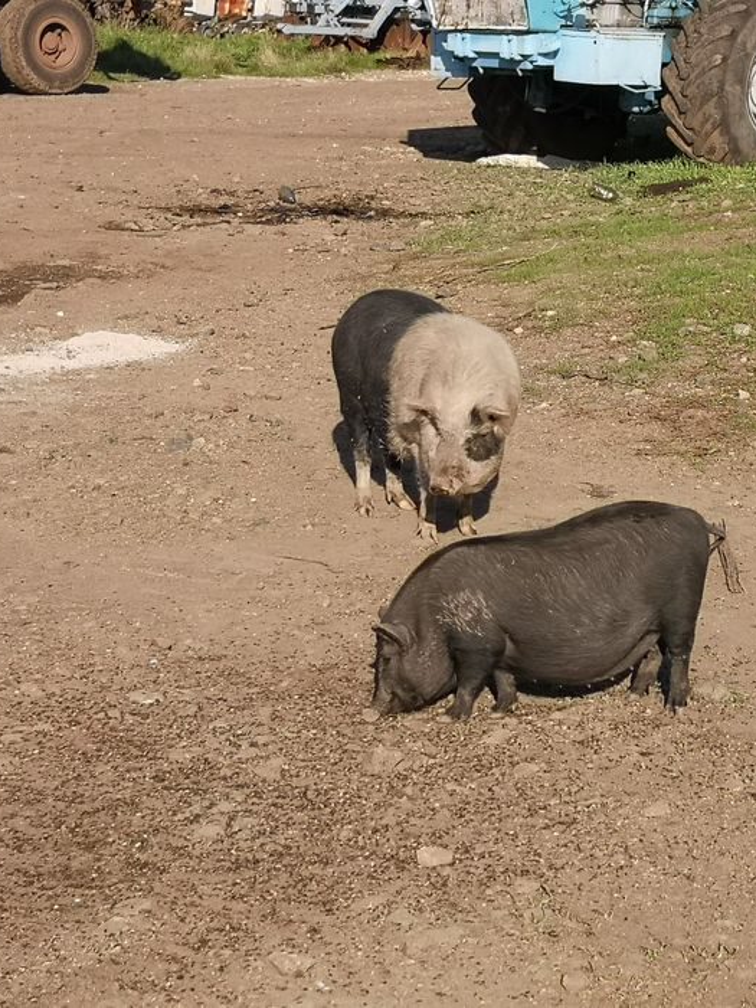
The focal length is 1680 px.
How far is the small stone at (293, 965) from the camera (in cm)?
439.1
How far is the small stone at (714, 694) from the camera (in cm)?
587.1
